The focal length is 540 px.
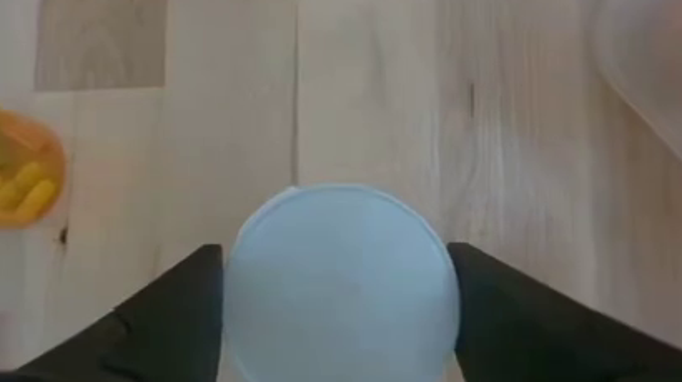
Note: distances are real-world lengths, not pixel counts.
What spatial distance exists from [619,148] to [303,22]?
10.4 cm

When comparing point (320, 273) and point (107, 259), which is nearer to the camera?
point (320, 273)

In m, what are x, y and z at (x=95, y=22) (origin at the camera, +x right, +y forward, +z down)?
(-0.083, 0.174, -0.057)

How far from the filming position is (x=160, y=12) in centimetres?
17.4

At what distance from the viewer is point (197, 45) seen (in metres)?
0.173

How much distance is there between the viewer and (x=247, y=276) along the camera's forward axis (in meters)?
0.101

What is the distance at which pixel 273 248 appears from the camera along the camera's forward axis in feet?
0.331

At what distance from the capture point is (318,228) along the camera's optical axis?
10.0 cm

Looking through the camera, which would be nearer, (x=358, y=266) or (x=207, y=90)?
(x=358, y=266)

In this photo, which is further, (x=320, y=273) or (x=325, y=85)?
(x=325, y=85)

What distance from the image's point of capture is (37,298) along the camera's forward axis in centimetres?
16.9

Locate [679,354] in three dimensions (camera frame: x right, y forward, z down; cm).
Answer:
(3.9, 6.7, 1.9)

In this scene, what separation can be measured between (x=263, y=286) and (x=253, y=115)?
0.084 m

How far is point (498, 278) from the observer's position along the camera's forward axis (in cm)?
8.9

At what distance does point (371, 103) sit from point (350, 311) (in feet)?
0.288

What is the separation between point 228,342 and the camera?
10.1cm

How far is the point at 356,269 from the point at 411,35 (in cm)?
9.9

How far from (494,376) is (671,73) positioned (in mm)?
127

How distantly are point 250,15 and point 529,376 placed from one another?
0.454 feet

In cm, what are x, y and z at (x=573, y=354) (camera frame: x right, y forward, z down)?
(2.7, 6.8, 1.9)

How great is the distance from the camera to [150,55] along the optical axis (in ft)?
0.567
